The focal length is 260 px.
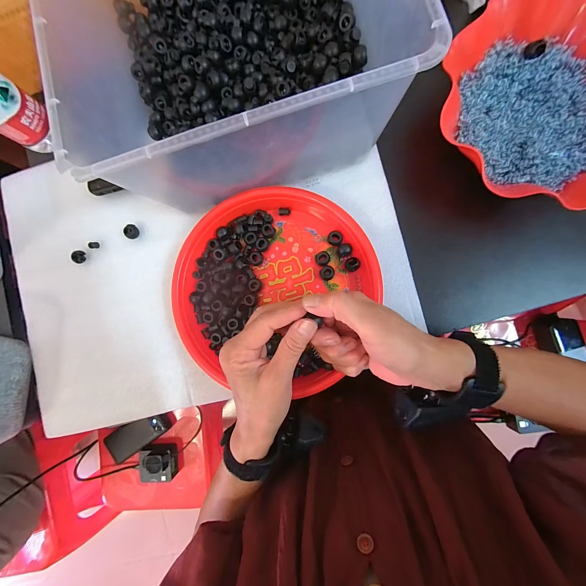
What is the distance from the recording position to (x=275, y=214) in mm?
327

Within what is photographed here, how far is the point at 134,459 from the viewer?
601mm

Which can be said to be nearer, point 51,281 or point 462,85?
point 462,85

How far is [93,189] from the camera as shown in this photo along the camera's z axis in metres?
0.35

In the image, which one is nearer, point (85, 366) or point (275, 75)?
point (275, 75)

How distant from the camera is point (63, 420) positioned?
0.35 metres

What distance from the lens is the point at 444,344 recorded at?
206mm

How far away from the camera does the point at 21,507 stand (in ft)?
1.80

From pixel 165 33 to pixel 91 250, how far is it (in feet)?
0.94

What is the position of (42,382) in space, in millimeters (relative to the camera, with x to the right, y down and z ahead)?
(-343, 122, 357)

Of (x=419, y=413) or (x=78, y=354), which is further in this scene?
(x=78, y=354)

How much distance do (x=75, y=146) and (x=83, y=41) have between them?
0.14m

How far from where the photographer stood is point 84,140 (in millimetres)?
227

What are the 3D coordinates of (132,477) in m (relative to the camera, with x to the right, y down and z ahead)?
(-0.377, 0.432, 0.611)

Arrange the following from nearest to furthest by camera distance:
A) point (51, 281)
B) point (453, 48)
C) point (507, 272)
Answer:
point (453, 48)
point (507, 272)
point (51, 281)

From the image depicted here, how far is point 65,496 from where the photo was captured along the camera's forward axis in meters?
0.67

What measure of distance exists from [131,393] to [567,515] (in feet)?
1.42

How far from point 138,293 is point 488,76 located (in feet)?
1.62

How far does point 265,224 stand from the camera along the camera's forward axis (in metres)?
0.32

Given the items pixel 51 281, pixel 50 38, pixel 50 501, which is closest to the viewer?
pixel 50 38

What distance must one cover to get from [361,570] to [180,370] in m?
0.27

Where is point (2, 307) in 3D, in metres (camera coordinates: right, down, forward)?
(-0.418, 0.021, 0.376)

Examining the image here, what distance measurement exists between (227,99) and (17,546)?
94.4cm
